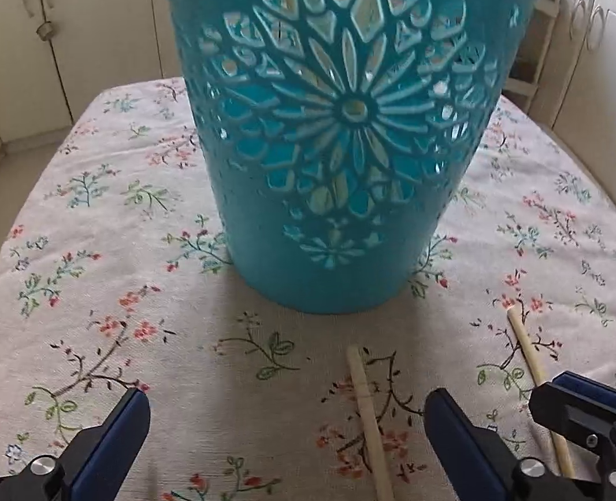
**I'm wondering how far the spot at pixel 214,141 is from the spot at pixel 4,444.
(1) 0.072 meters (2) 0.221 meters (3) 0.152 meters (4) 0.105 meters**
(3)

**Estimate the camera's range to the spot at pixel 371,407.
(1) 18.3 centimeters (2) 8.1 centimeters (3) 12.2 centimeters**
(3)

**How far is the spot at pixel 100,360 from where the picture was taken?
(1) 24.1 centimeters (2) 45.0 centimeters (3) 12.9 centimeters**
(3)

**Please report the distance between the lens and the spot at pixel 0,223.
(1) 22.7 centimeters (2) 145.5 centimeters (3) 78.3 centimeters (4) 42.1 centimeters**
(3)

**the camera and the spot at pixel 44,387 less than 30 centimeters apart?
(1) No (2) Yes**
(2)

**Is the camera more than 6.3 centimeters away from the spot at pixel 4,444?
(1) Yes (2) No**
(1)

